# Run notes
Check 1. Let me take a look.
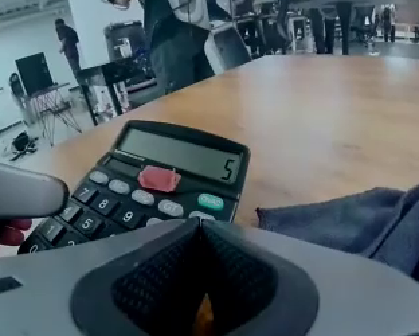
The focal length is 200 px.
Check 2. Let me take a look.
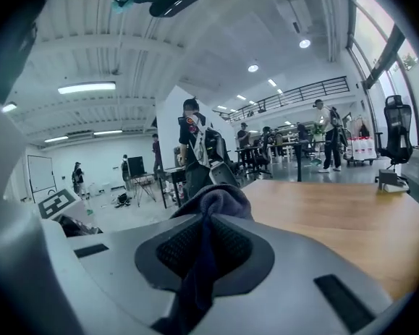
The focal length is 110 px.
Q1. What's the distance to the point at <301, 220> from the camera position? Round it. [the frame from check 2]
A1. 30 centimetres

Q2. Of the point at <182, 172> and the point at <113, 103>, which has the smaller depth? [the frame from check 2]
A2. The point at <182, 172>

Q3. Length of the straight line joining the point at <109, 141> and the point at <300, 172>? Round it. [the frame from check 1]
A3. 29 centimetres

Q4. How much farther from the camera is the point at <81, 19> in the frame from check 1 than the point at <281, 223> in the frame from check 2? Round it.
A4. 165 centimetres

